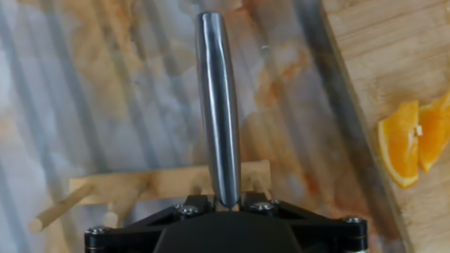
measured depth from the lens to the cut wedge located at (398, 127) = 32.2 cm
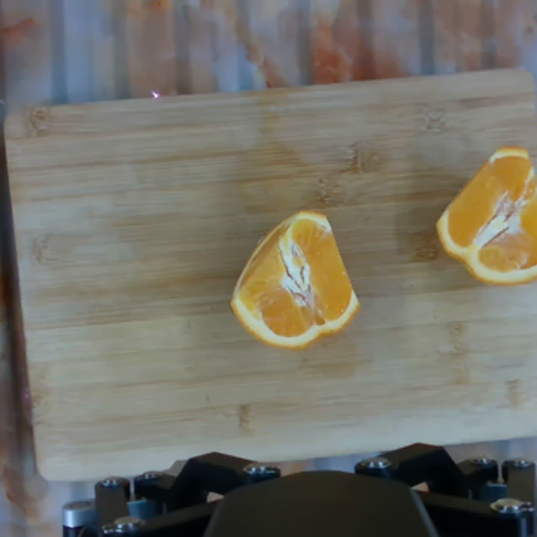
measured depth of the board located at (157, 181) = 42.7 cm
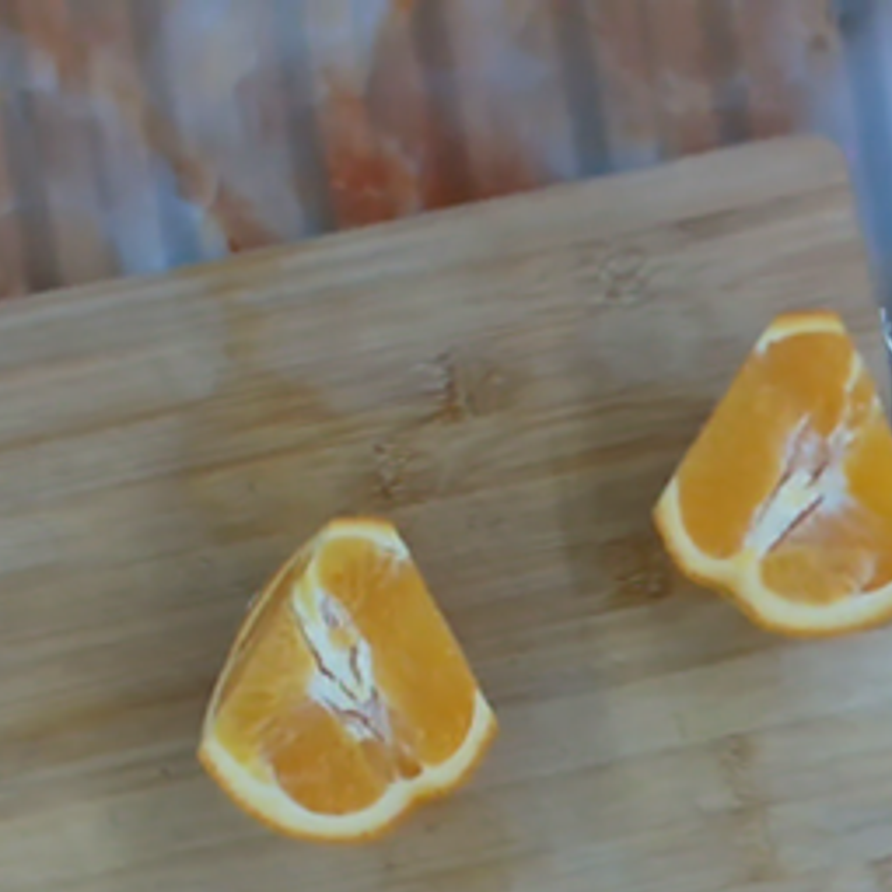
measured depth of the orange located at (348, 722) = 39.4 cm
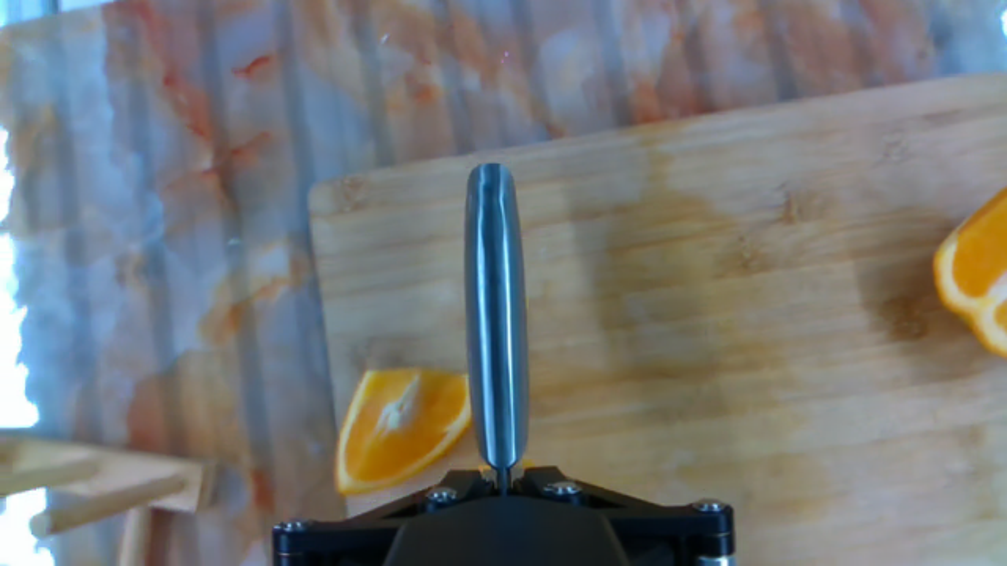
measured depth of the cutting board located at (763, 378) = 31.7 cm
